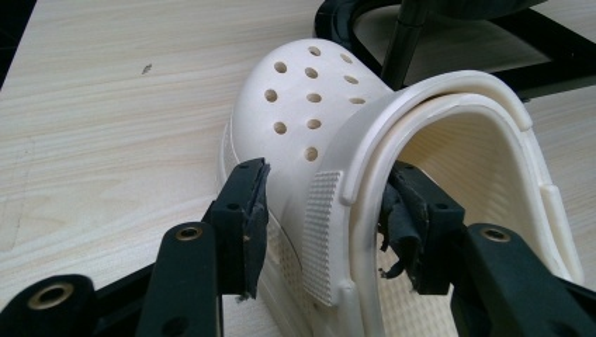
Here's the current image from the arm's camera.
So how far is the spot at (398, 177) from the spot at (579, 106)? (Unit: mm)
287
How much depth separates the spot at (428, 302) from the spot at (557, 169)? (Unit: mm)
66
i need the depth for the spot at (398, 177)
(Unit: mm)
86
Check whether the spot at (145, 148) lies at a greater depth than the spot at (115, 289). Answer yes or no.
Yes.
Work out how far the spot at (118, 115) is from the camera's viewpoint. (Unit: mm)
232
From the spot at (428, 302), how far is the spot at (145, 148)? (Unit: mm)
200
What's the as-the-crow-flies distance from the spot at (557, 169) to the spot at (115, 289)? (Unit: mm)
273
